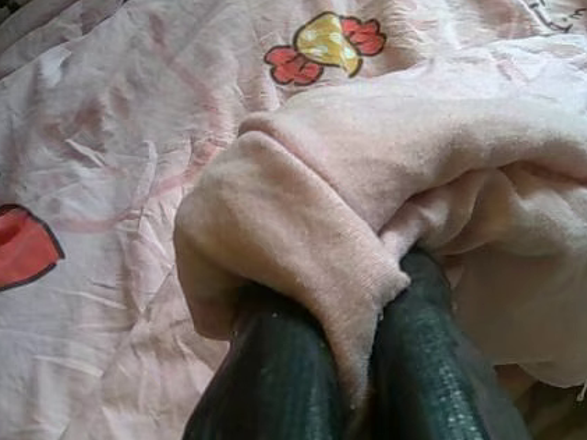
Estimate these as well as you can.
The small pink cloth at x=439, y=183 appears at a camera distance of 9.2 cm.
When pixel x=522, y=14 and pixel x=4, y=396 are compared by camera distance, the farther is pixel x=522, y=14.
By my estimate, pixel x=130, y=362 is 30.5 cm from the camera.
Pixel x=501, y=52 lies at a distance from the small pink cloth at x=439, y=183 of about 17.1 cm.
From pixel x=511, y=132 to pixel x=304, y=162 it is 4.4 cm.
Looking at pixel x=511, y=132 and pixel x=501, y=52, what sits nearer the lens is pixel x=511, y=132.
